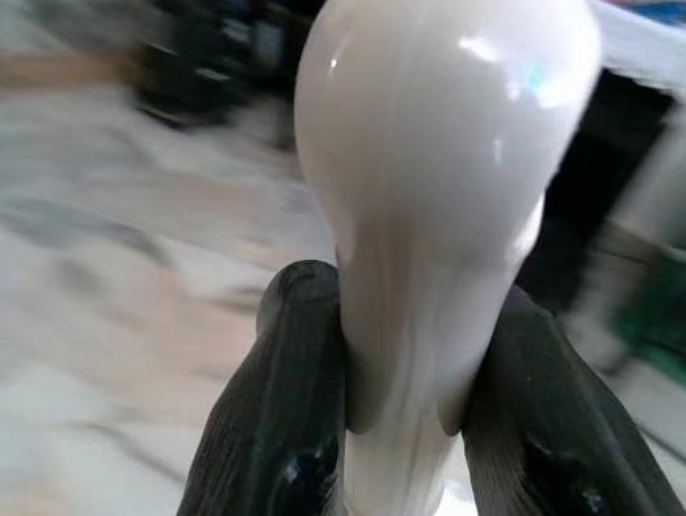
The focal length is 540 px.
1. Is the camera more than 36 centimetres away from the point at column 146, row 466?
yes
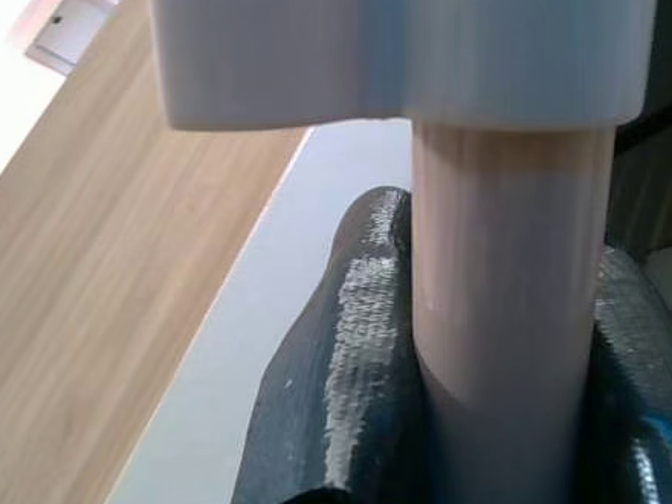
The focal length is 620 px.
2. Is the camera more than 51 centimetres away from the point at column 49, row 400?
yes
